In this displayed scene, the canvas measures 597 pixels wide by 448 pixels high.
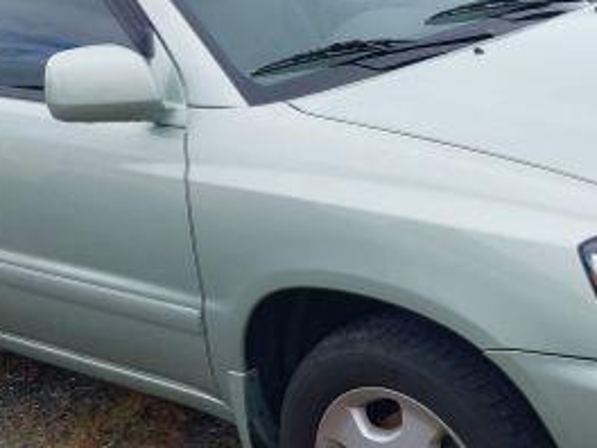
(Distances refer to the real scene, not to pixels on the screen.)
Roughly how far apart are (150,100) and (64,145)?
0.43 meters

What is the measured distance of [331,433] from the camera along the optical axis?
2830 millimetres

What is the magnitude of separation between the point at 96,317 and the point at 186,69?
2.46 ft

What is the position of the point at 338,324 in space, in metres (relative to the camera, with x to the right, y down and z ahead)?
(0.09, 0.23, 2.97)

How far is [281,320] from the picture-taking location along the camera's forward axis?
118 inches

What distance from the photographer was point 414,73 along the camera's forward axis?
2999mm

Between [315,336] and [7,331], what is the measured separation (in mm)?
1203

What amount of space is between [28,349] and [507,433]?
1785 mm

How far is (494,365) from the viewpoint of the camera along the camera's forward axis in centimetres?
253

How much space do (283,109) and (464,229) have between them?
2.02 feet

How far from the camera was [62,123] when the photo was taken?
3.33 metres

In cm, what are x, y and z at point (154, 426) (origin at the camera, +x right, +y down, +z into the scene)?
(-45, 63, 409)

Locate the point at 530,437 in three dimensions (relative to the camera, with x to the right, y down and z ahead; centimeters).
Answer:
(45, 41, 249)

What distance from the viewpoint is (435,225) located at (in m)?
2.51

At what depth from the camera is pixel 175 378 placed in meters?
3.30

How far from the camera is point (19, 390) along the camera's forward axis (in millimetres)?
4587

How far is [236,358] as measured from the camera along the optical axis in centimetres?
303
